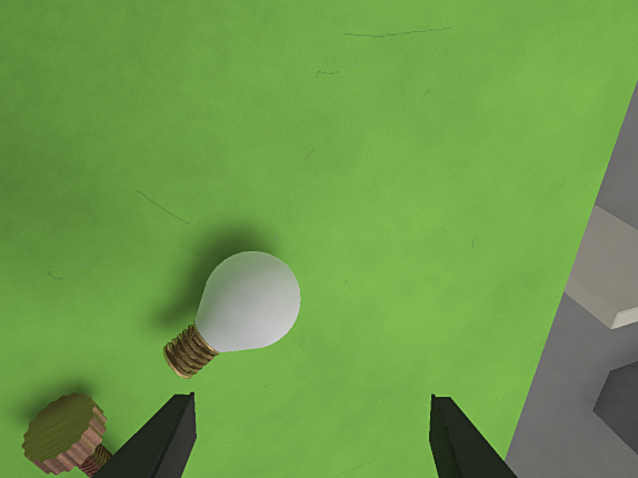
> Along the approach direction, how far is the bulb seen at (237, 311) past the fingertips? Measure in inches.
1.2
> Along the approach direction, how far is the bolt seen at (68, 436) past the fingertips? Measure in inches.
1.2
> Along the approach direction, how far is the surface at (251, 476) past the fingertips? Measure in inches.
3.7
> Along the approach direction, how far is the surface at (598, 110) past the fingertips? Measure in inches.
4.4
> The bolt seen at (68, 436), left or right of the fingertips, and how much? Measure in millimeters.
78 to the left
